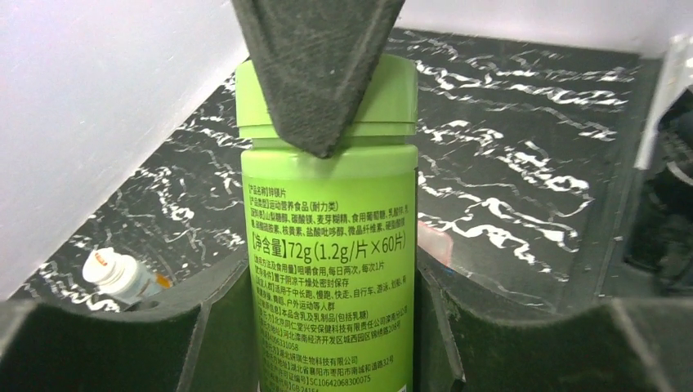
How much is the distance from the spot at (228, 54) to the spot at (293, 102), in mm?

About 796mm, straight-line.

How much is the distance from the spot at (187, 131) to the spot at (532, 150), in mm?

About 607mm, straight-line.

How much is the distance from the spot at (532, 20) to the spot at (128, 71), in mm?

About 699mm, straight-line.

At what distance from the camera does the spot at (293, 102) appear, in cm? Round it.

It's roughly 7cm from the lens.

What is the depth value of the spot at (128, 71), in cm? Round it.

Estimated at 61cm.

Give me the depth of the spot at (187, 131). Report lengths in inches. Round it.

Its depth is about 27in.

